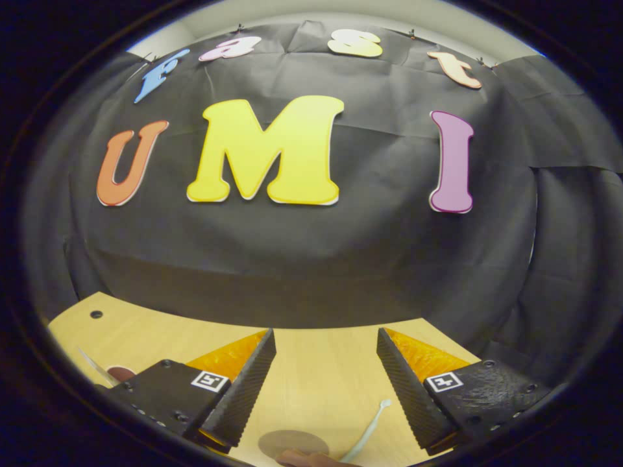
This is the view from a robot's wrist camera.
How far away from the viewer does the point at (420, 231) sit? No need to be exact.
=> About 44 cm.
What distance is there between the point at (460, 227) and the point at (454, 192)? No need to be exact.
=> About 11 cm.
What depth does the camera see the point at (460, 227) at? No need to be exact.
=> About 43 cm.
Check whether the distance from the camera to the point at (426, 303) exceeds 25 cm. Answer yes or no.
=> Yes.
Check: the point at (454, 192) nearer than 20 cm to camera? Answer yes or no.
=> No.
